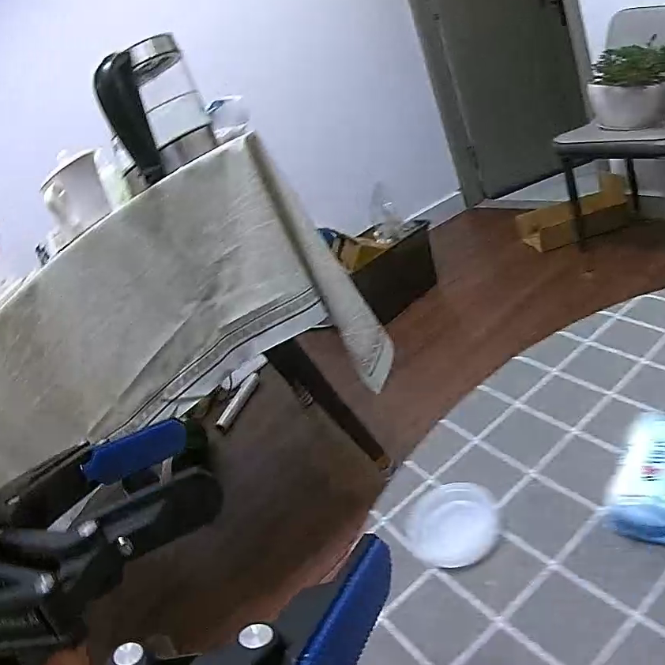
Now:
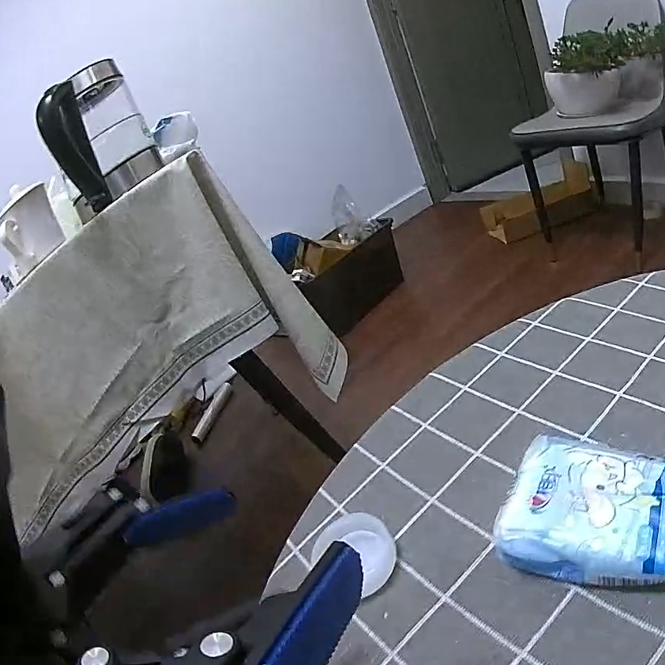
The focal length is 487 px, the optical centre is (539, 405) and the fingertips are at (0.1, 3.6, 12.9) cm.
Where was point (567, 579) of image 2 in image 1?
out of view
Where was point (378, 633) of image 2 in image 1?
[483, 600]
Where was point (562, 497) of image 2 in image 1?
out of view
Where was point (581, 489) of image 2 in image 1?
out of view
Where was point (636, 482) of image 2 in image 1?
out of view
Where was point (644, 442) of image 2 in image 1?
out of view
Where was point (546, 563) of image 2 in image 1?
[660, 528]
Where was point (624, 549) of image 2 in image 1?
out of view
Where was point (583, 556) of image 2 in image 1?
out of view
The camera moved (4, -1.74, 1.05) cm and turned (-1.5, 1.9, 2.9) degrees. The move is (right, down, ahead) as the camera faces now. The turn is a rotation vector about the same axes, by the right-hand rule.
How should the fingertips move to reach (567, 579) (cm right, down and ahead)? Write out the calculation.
Match in image 1: out of view, so can't triangulate
Depth by eye ~ 17.4 cm
Right of the camera ~ 1.1 cm
Down from the camera ~ 6.5 cm
Offset = (right, down, depth) - fingertips = (1.1, 6.5, 17.4) - (0.1, 3.6, 12.9) = (1.0, 2.9, 4.5) cm
Between the fingers? no
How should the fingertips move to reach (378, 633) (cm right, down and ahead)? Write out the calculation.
Match in image 1: (483, 600)
Lens distortion: too large to triangulate
Depth by eye ~ 17.3 cm
Right of the camera ~ -6.5 cm
Down from the camera ~ 9.2 cm
Offset = (right, down, depth) - fingertips = (-6.5, 9.2, 17.3) - (0.1, 3.6, 12.9) = (-6.6, 5.6, 4.4) cm
Between the fingers? no
